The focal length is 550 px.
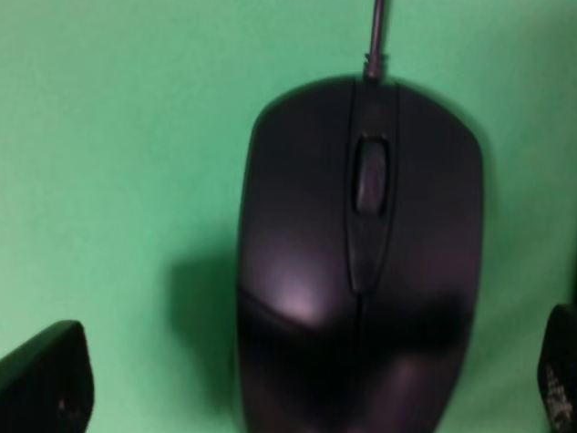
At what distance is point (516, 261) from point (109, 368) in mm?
119

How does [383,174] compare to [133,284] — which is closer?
[383,174]

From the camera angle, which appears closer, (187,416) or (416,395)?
(416,395)

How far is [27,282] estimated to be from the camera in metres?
0.16

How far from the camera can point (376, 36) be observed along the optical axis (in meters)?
0.15

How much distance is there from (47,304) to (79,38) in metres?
0.07

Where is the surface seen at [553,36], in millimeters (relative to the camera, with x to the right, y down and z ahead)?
(71, -48, 150)

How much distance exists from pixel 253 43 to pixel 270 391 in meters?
0.09

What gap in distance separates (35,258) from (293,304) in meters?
0.07

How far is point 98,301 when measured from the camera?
0.514 feet

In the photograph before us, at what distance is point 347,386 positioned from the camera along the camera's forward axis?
13.5 cm

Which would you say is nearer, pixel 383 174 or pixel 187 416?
pixel 383 174

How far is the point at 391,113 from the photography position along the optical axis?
137 millimetres

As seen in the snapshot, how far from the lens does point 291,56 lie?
0.489ft

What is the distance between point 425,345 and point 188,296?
6.6 centimetres

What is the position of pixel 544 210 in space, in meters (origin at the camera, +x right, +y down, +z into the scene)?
(0.071, -0.002, 0.155)

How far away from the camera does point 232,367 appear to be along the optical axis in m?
0.16

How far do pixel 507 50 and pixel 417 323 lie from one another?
77mm

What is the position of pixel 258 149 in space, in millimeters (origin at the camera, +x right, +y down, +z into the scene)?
(-8, -17, 138)

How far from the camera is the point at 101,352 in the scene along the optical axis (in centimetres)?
15.9

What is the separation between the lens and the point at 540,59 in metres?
0.15
